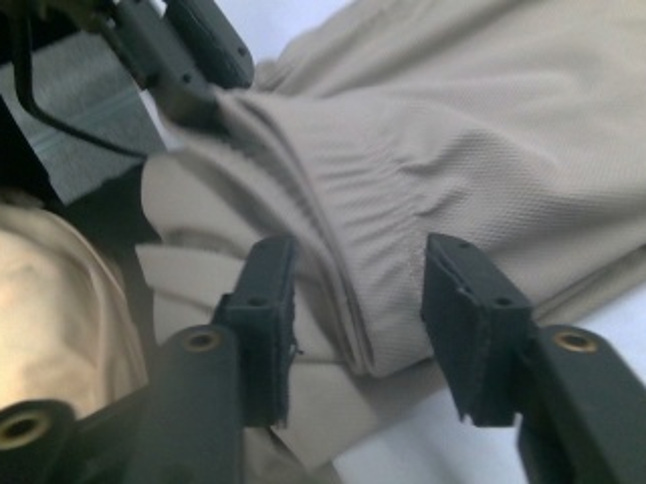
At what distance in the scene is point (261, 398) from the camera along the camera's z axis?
0.071m

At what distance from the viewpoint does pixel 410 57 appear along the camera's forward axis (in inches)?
7.23

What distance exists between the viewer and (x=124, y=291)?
254mm

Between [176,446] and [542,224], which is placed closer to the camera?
[176,446]

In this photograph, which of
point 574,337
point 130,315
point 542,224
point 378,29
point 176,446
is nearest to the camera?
point 176,446

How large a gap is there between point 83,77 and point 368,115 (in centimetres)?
146.3

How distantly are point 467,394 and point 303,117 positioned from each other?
10.3 centimetres

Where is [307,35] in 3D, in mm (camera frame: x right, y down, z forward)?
(-7, -98, 207)

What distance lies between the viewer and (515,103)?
15.2 cm

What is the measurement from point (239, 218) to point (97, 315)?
0.475 feet

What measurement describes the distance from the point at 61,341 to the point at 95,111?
1230 mm

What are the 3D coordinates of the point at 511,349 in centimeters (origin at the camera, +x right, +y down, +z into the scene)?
(3.1, 1.8, 7.1)

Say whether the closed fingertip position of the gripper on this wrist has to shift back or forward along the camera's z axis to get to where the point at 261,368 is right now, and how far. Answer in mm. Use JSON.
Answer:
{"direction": "back", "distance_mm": 41}

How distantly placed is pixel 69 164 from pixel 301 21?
1.177 metres

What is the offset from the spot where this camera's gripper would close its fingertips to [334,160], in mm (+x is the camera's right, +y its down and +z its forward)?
(-5, -33, 18)

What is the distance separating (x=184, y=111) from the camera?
0.510 ft

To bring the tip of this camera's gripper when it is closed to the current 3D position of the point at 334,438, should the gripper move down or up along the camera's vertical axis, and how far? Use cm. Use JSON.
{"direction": "down", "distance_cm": 4.2}

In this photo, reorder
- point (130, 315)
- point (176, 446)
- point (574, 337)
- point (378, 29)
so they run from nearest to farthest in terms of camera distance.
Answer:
point (176, 446)
point (574, 337)
point (378, 29)
point (130, 315)

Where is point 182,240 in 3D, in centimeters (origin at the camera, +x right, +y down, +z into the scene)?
(-4.5, 0.0, 14.1)

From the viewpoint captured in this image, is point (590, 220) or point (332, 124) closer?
point (590, 220)

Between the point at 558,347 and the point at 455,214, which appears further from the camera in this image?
the point at 455,214

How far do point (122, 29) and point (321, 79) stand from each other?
3.23 inches

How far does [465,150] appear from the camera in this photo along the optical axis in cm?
12.8

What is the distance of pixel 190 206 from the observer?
0.468 ft

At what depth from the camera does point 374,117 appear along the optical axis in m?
0.151

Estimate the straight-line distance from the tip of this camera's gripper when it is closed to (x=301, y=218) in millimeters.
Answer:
24

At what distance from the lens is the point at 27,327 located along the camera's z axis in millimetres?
212
